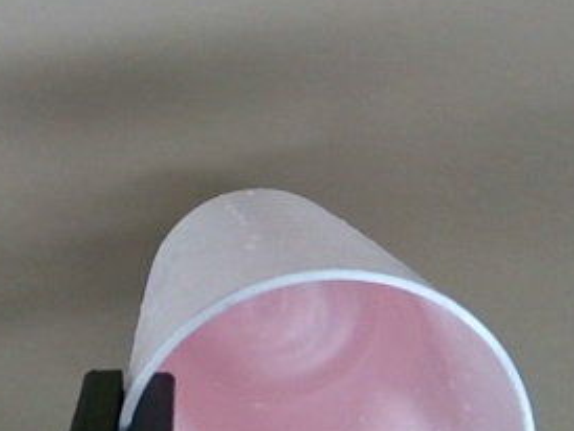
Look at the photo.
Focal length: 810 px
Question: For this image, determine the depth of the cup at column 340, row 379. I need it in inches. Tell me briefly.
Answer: 9.5 in, roughly.

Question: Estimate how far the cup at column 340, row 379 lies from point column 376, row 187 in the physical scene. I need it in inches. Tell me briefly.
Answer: I'd say 4.5 in.

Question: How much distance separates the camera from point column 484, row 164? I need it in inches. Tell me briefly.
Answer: It's 13.6 in away.

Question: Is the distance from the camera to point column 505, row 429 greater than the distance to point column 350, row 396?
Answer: nope

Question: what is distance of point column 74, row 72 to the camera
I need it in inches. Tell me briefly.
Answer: About 11.5 in.

